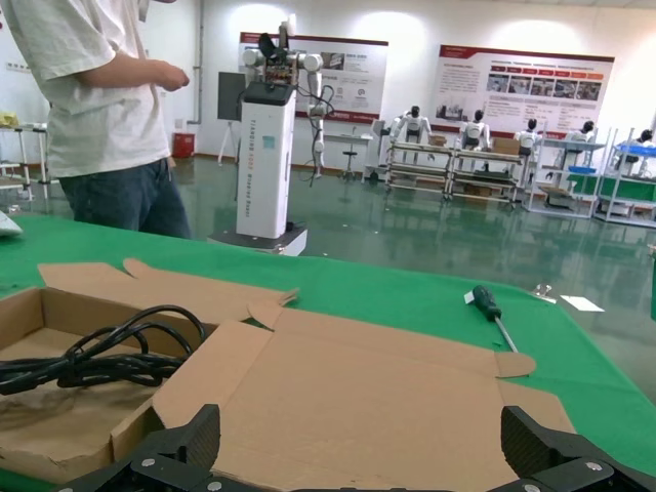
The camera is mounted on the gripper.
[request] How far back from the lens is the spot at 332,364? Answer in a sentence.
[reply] I'd estimate 0.39 meters.
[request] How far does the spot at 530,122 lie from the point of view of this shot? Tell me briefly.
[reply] 6.31 meters, roughly.
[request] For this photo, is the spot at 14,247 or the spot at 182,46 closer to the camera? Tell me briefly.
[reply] the spot at 14,247
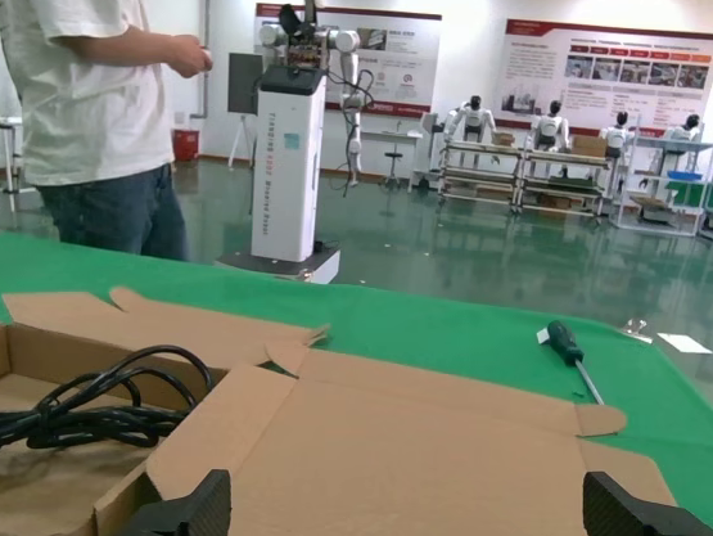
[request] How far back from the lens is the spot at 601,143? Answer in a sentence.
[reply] I'd estimate 6.12 meters.
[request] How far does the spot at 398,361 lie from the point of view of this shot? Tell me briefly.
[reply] 0.60 meters, roughly.
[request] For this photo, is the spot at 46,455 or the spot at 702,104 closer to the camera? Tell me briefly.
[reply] the spot at 46,455
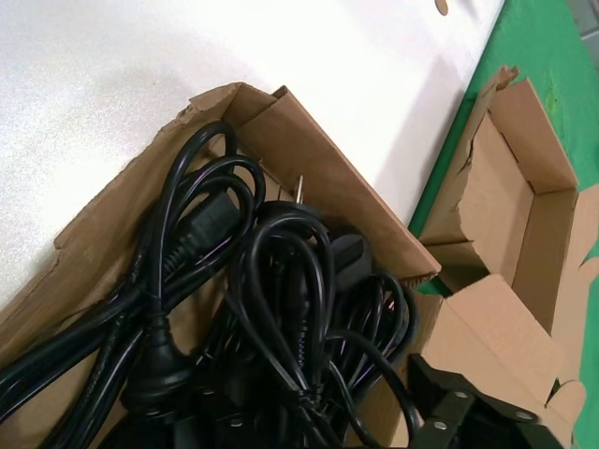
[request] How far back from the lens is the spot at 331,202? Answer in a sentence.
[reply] I'd estimate 0.25 meters.
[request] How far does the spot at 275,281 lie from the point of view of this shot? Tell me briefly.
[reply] 0.18 meters, roughly.
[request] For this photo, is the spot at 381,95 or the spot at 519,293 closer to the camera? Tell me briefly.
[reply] the spot at 381,95
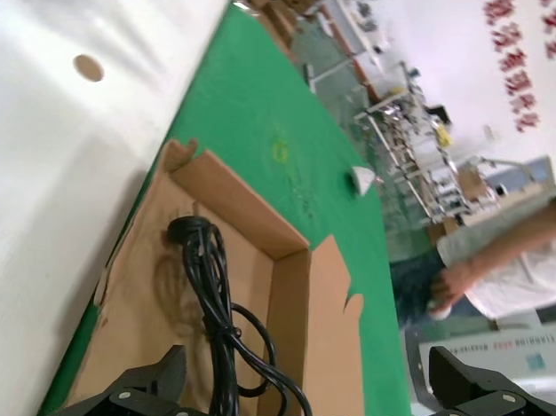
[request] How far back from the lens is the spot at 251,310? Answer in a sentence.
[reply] I'd estimate 0.37 meters.
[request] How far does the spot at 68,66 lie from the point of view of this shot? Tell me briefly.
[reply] 0.30 meters, roughly.
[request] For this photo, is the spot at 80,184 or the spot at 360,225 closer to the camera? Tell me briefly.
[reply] the spot at 80,184
